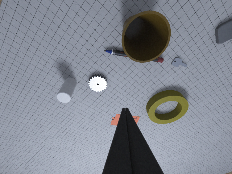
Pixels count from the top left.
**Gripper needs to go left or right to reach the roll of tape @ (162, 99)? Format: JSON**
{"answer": "right"}

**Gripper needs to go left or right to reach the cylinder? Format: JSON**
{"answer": "left"}

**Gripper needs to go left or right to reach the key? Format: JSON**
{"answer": "right"}

